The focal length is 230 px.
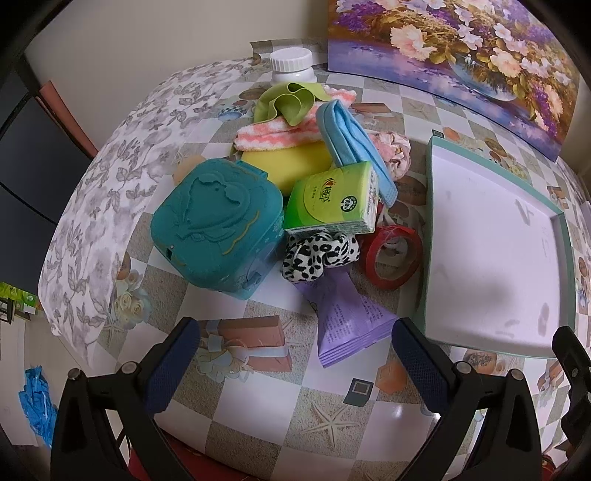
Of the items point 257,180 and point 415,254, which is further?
point 415,254

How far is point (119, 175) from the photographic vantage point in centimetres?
29.3

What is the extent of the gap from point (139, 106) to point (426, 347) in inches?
27.72

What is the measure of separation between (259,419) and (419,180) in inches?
11.84

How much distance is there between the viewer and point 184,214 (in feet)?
0.435

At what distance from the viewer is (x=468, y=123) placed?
0.259 m

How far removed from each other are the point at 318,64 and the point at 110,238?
0.499 meters

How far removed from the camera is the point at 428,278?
15.9 centimetres

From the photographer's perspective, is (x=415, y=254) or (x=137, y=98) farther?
(x=137, y=98)

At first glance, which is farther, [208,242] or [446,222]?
[446,222]

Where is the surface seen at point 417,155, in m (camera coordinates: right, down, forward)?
(0.158, -0.126, 0.240)

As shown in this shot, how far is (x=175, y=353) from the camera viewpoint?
78mm

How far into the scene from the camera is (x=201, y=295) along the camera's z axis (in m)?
0.206

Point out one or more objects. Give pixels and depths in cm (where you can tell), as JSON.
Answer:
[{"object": "red tape roll", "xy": [392, 255], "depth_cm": 20.2}, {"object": "teal-rimmed white tray", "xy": [432, 237]}, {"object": "white bottle", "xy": [292, 65], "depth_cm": 18.7}, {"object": "green tissue pack", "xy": [332, 200], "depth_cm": 13.9}, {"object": "floral pink scrunchie", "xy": [393, 152], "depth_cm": 21.3}, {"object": "purple packet", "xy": [351, 315], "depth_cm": 14.6}]

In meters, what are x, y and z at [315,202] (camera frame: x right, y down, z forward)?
(0.014, -0.035, 0.148)

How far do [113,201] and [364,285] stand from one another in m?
0.382

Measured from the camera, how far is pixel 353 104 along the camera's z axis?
0.936ft

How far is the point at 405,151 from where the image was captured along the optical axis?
0.698 feet
